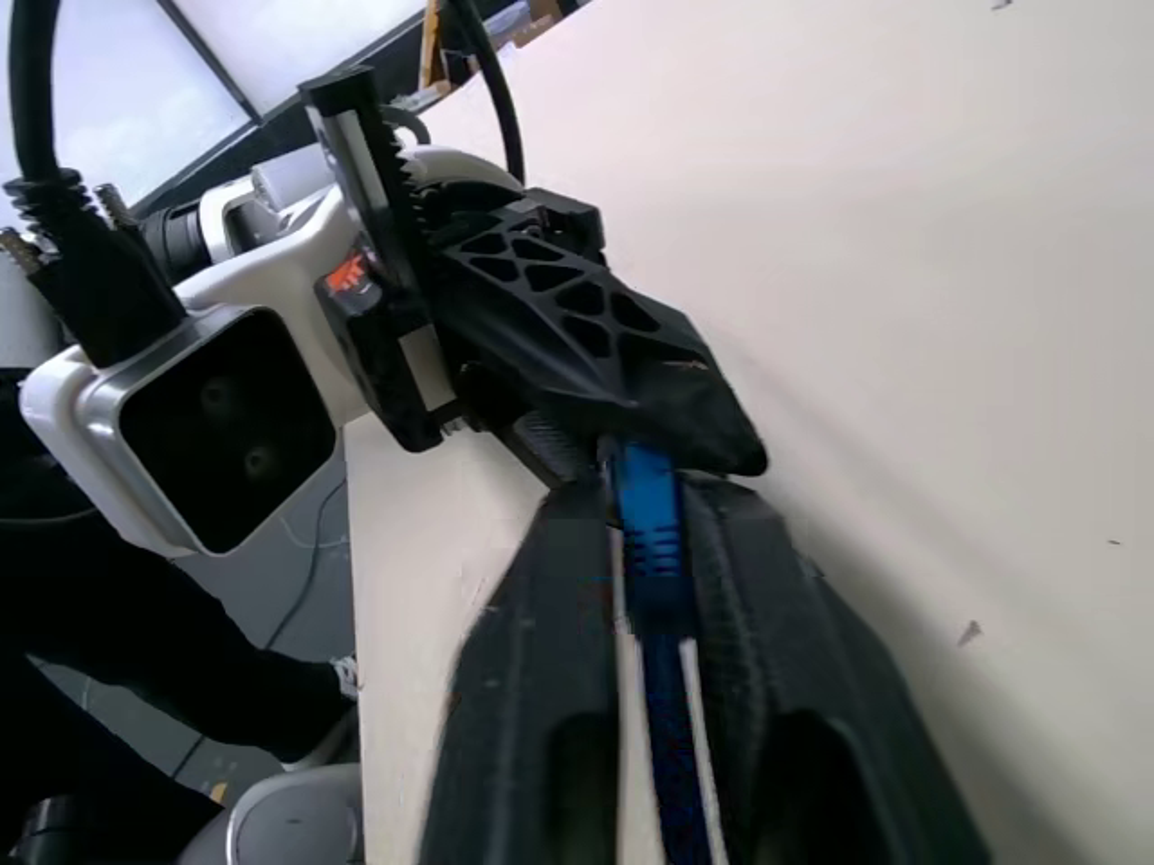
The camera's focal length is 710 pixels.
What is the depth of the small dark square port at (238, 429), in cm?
14.9
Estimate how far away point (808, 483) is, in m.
0.194
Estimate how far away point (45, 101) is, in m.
0.119
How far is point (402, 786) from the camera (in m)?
0.193
